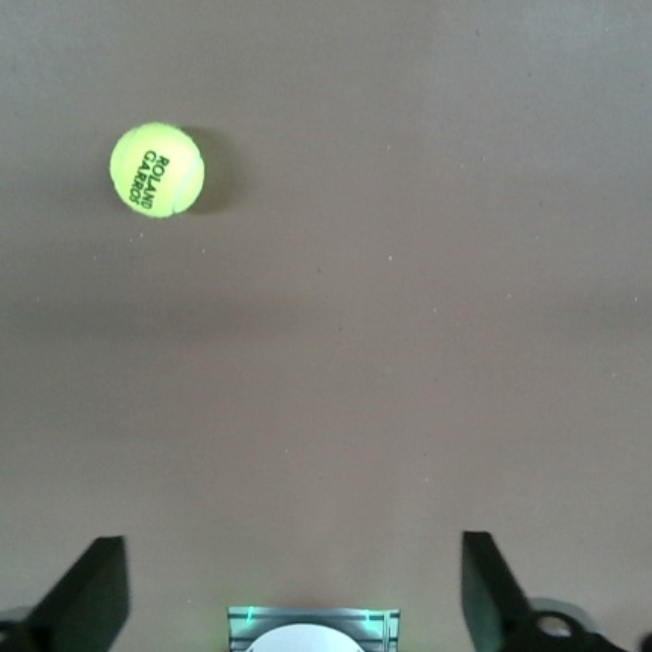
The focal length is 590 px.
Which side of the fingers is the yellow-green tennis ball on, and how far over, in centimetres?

left 11.7

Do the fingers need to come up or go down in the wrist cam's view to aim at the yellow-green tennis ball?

up

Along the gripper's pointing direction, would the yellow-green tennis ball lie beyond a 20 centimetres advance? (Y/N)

Y

